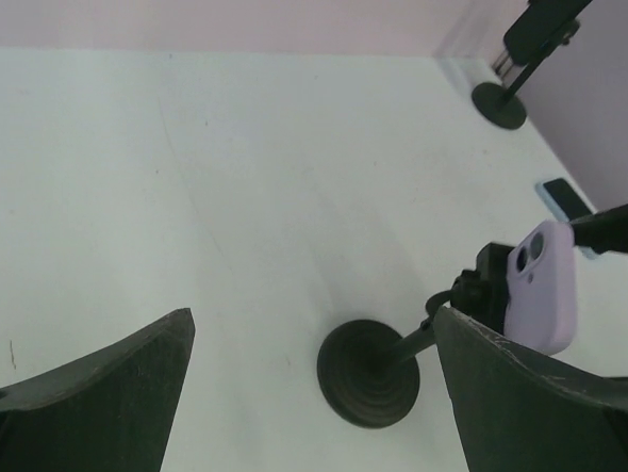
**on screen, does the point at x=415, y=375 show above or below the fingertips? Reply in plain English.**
The point at x=415, y=375 appears below the fingertips in the shot.

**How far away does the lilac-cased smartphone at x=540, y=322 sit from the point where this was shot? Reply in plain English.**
From the viewpoint of this photo, the lilac-cased smartphone is 229 mm away.

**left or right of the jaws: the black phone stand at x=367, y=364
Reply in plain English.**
With respect to the fingers, the black phone stand at x=367, y=364 is located on the right.

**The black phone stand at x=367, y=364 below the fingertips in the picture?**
Yes.

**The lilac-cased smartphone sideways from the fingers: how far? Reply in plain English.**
I need to move sideways to line up with the lilac-cased smartphone, and the move is 125 mm right.

